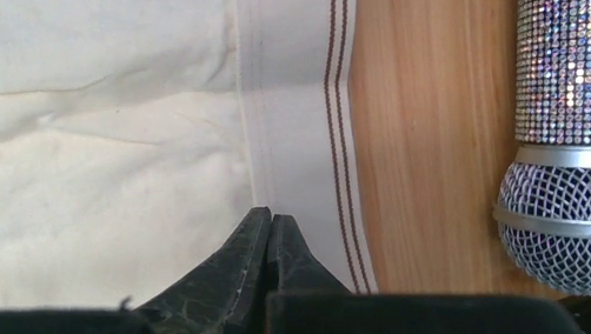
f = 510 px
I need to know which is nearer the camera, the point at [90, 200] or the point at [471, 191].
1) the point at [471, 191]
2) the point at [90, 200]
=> 2
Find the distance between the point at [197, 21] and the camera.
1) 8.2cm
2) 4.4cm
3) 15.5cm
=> 3
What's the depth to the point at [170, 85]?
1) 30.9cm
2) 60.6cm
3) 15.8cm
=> 3
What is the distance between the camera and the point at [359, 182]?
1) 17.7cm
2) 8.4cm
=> 1
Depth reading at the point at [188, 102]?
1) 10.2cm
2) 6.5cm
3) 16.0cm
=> 3
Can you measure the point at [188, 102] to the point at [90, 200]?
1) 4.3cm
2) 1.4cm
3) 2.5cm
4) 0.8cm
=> 1
